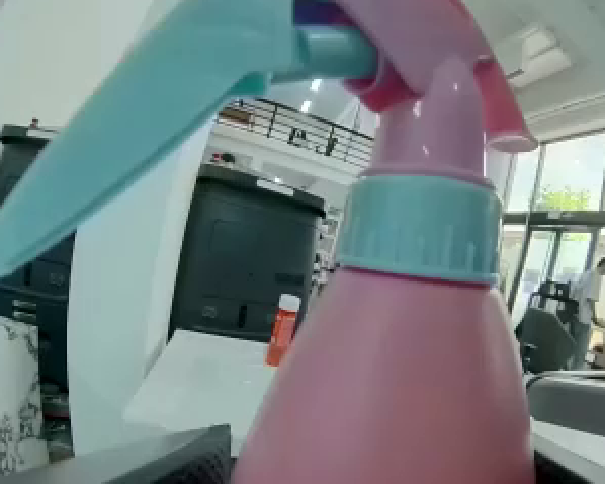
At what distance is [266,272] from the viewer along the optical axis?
3.617ft

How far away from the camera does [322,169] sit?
6402 millimetres

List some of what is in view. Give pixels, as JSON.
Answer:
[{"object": "bottle", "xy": [381, 482]}]

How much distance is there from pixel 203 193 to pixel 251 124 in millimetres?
5562

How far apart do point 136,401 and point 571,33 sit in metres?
6.654

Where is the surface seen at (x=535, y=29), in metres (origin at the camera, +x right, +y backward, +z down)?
(3.609, -3.739, -3.743)

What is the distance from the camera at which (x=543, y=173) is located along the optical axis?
16.577 feet

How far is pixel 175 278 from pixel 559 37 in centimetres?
644.3

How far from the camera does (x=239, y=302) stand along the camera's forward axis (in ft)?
3.512

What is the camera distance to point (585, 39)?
333.2 cm

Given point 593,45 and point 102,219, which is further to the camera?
point 593,45

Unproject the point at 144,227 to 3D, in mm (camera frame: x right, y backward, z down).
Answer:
(-368, -702, -39)

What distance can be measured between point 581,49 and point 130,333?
6.839 m

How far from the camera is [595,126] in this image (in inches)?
151.99

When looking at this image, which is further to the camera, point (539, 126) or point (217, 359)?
point (539, 126)

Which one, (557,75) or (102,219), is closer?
(102,219)

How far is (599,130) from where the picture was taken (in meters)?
3.887

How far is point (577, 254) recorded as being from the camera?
4.040m
